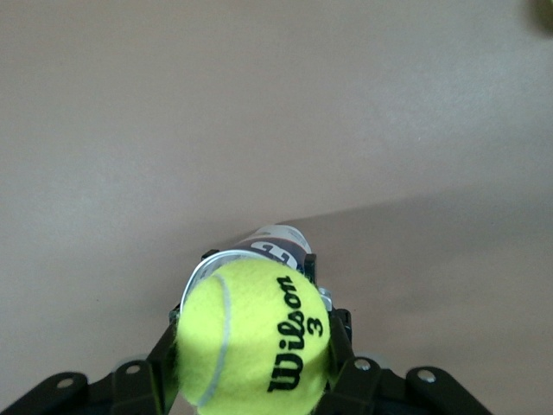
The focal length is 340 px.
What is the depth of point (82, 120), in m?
0.42
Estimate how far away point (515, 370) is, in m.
0.39
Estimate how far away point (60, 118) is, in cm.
42.0
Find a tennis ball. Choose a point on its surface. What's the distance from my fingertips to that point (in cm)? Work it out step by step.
Where the fingertips would meet: pixel (256, 330), depth ~ 16.4 cm
Tennis ball: pixel (254, 330), depth ~ 11.4 cm
Ahead = object depth - fingertip depth = 11.4 - 16.4 = -5.0 cm
Right of the fingertips ~ 0.3 cm
Down from the fingertips ~ -1.8 cm
Total distance = sqrt(ahead**2 + right**2 + down**2) = sqrt((-5.0)**2 + 0.3**2 + (-1.8)**2) = 5.3 cm
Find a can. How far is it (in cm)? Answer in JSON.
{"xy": [281, 244], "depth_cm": 27.2}
